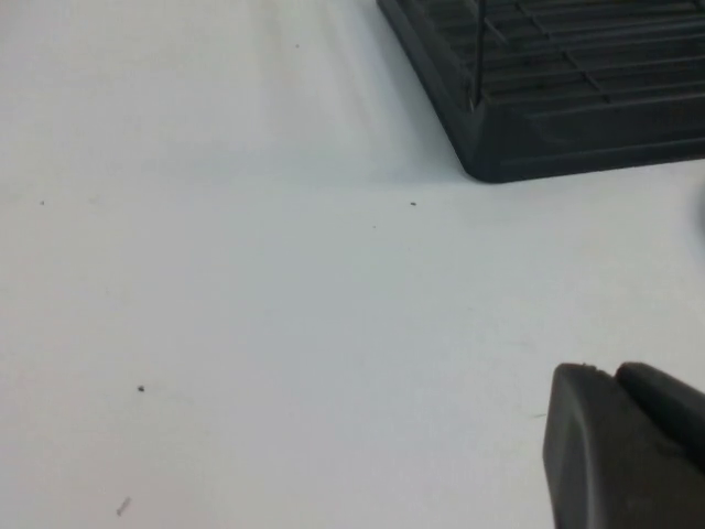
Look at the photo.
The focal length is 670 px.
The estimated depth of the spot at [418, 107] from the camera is 47.1 cm.
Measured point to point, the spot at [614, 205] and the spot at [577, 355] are 12.0 cm apart.
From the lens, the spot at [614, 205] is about 38.3 cm away.
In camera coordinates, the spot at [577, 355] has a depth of 30.3 cm.
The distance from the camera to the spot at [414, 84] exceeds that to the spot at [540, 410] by 21.7 cm.
